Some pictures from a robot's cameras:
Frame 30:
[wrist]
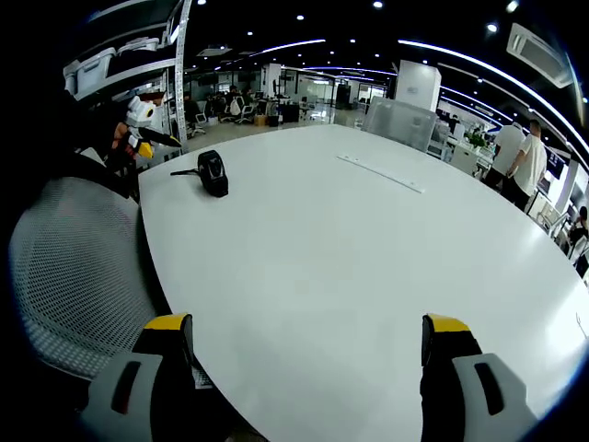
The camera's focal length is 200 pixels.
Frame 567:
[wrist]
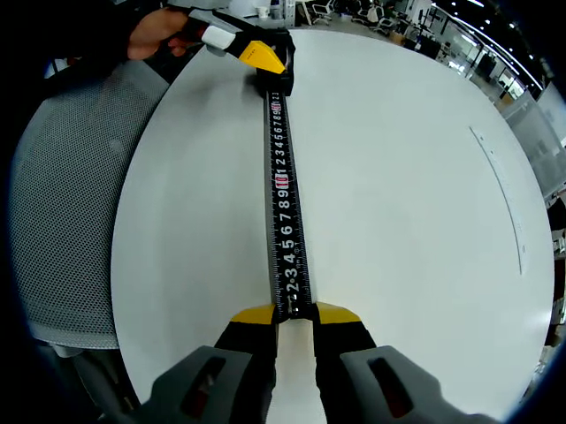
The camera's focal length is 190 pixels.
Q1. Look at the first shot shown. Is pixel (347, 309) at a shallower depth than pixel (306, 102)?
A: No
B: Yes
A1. B: Yes

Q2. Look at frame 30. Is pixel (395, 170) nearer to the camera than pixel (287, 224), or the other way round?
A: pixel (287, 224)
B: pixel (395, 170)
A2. A: pixel (287, 224)

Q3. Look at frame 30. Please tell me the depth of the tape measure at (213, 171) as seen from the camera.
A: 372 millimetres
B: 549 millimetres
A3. A: 372 millimetres

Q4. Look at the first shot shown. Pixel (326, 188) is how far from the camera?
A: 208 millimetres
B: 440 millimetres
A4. B: 440 millimetres

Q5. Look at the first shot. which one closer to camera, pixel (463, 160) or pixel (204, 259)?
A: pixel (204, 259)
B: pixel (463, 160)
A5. A: pixel (204, 259)

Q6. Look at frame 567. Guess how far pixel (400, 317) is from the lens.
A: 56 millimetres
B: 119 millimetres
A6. B: 119 millimetres

